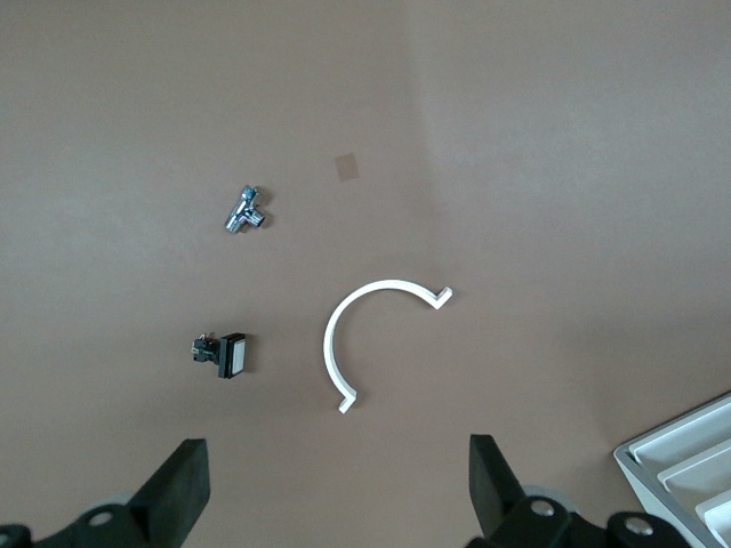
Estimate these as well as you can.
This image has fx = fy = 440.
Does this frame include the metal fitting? Yes
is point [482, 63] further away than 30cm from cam Yes
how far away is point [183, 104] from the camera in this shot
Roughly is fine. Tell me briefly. I'd estimate 54cm.
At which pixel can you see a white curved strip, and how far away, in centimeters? [329, 341], 54cm
